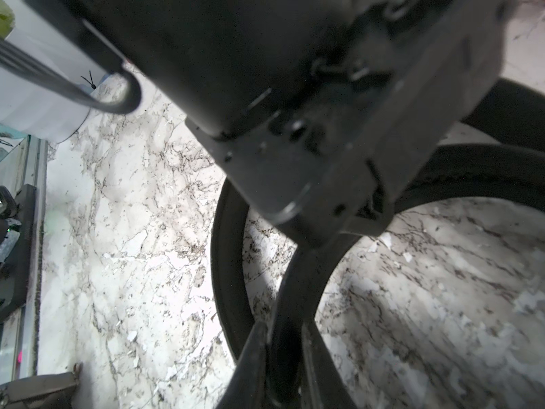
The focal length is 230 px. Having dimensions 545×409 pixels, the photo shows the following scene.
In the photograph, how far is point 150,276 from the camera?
0.20 m

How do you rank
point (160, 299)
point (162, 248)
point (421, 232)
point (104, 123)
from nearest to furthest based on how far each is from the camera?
point (421, 232), point (160, 299), point (162, 248), point (104, 123)

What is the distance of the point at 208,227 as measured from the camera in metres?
0.19

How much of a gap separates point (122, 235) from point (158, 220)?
1.78 inches

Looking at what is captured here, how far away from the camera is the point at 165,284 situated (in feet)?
0.61

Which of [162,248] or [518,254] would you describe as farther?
[162,248]

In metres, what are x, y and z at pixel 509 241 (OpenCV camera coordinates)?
(0.118, 0.017, 0.110)

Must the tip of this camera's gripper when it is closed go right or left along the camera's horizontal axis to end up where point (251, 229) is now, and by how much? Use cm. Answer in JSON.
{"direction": "left", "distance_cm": 1.9}

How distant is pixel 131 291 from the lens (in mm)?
197

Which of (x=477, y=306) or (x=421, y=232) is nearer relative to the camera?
(x=477, y=306)

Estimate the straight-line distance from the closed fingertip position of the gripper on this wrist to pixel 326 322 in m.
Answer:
0.04

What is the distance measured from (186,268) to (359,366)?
135mm

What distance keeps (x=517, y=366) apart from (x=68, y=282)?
34.3cm

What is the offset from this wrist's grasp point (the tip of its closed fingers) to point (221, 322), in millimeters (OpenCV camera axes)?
(-33, 15, 40)

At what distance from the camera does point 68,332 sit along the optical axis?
20.8 cm

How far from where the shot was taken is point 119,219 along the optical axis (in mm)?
247

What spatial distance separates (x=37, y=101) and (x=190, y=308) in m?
0.39

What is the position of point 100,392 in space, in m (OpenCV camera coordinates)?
(-0.125, 0.128, 0.170)

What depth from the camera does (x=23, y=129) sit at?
1.181 ft

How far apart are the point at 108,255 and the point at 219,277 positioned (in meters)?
0.15

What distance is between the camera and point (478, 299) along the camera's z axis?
10.6cm

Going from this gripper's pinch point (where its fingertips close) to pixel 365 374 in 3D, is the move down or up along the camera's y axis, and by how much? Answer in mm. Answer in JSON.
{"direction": "down", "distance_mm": 28}

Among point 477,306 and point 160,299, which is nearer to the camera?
point 477,306

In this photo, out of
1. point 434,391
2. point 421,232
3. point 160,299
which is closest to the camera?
point 434,391

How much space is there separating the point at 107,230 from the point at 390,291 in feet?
0.89

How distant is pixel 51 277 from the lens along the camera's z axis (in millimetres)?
253

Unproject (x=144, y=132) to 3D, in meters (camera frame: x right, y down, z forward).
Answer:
(-0.167, -0.089, 0.304)
